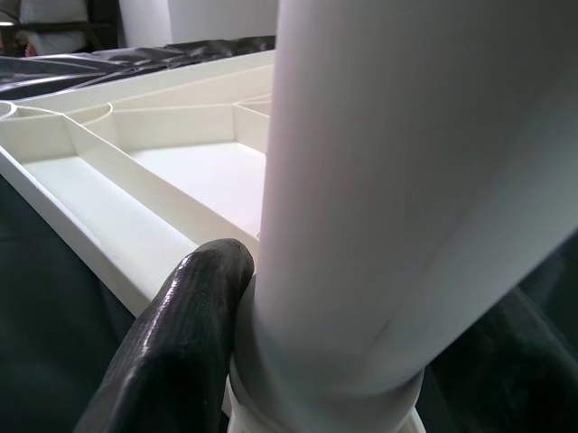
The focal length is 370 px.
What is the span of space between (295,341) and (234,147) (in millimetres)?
231

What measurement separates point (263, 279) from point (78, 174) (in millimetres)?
220

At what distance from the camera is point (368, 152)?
5.4cm

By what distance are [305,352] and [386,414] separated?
0.76 inches

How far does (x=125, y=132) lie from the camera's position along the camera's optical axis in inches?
10.73

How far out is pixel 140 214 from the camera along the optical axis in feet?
0.64

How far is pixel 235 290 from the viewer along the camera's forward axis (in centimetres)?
7.1

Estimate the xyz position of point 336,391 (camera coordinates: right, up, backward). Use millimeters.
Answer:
(8, -32, -63)

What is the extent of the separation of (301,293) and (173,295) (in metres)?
0.02

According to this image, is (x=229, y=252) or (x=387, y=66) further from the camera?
(x=229, y=252)

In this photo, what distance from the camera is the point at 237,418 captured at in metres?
0.07

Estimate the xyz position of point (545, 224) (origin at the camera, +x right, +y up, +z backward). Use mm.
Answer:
(37, -3, -53)

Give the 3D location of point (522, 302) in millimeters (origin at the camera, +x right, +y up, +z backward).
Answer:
(41, -17, -64)

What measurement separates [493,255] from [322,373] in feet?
0.11

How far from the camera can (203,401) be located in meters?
0.06

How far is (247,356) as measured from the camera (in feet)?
0.23

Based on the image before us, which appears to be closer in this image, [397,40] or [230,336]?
[397,40]

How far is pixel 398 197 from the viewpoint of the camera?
55 mm

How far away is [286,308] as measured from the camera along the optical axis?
61 mm

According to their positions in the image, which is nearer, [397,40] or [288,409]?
[397,40]
